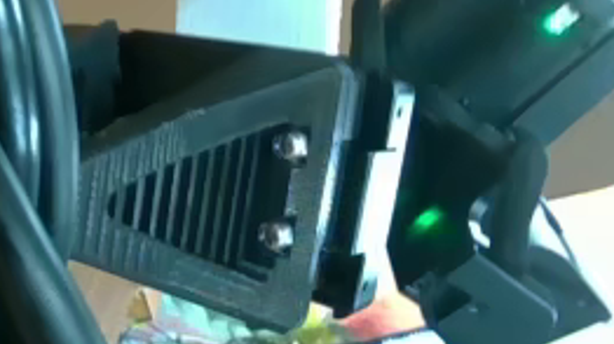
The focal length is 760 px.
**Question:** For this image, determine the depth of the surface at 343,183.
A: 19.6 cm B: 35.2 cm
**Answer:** A: 19.6 cm

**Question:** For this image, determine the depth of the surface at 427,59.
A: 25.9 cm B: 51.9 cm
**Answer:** A: 25.9 cm

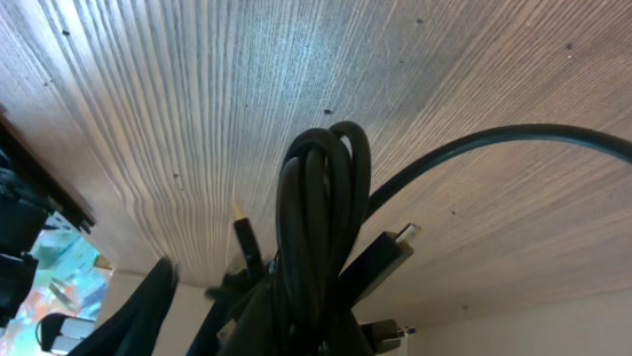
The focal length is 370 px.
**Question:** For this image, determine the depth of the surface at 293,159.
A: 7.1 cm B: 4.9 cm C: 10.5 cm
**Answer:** C: 10.5 cm

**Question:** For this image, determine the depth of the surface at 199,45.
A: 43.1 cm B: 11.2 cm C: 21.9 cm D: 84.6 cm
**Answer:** C: 21.9 cm

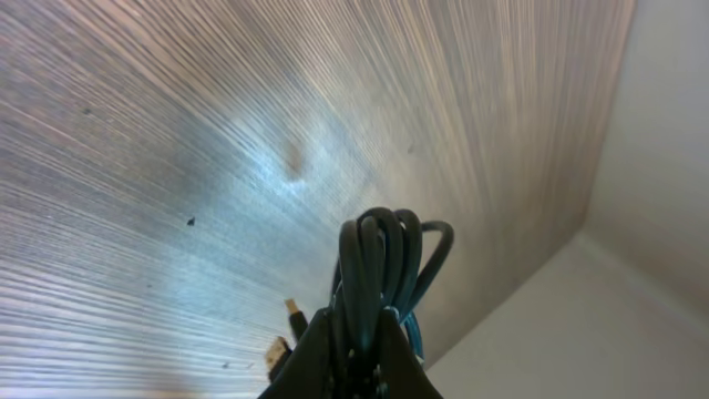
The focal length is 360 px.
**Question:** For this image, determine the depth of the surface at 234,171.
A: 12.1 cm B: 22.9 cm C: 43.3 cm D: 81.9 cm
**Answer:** B: 22.9 cm

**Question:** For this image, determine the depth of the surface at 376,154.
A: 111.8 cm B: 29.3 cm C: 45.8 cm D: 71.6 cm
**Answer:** B: 29.3 cm

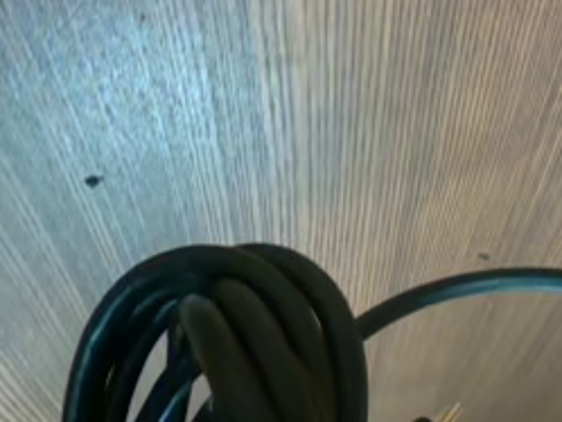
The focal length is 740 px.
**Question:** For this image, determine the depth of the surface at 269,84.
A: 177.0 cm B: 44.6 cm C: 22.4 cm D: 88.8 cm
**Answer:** C: 22.4 cm

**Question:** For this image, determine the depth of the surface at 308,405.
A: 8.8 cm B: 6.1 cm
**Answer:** A: 8.8 cm

